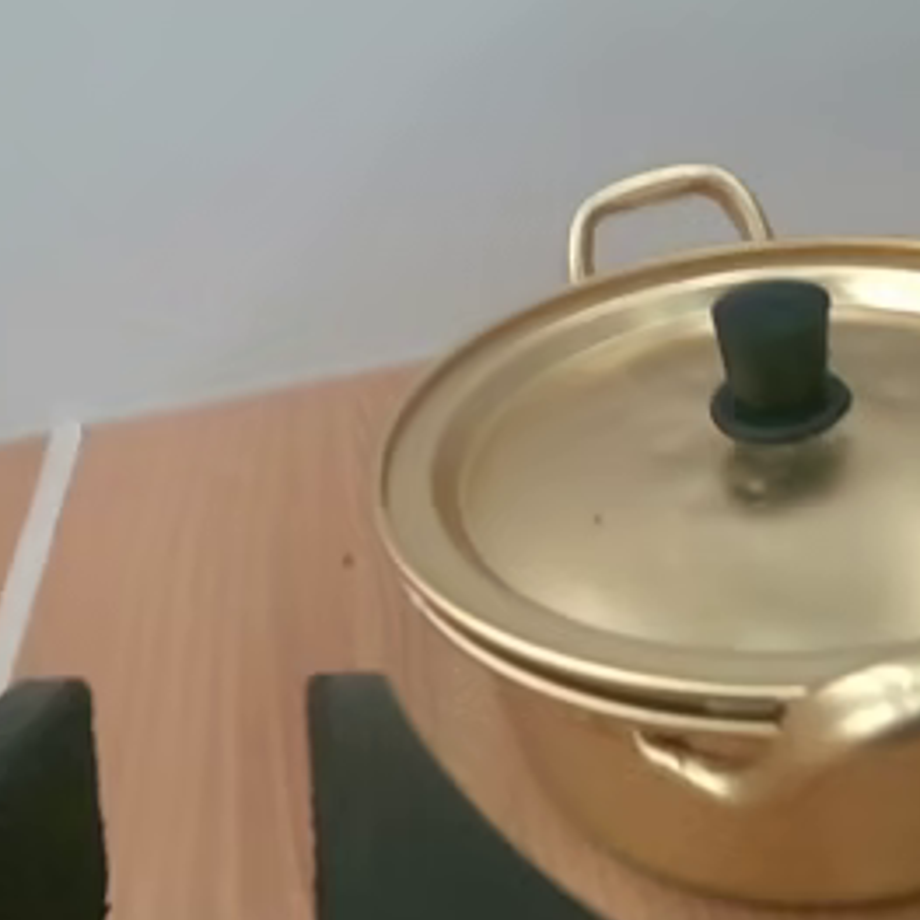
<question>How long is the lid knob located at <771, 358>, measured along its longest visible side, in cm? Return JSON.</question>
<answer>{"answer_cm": 3.1}</answer>
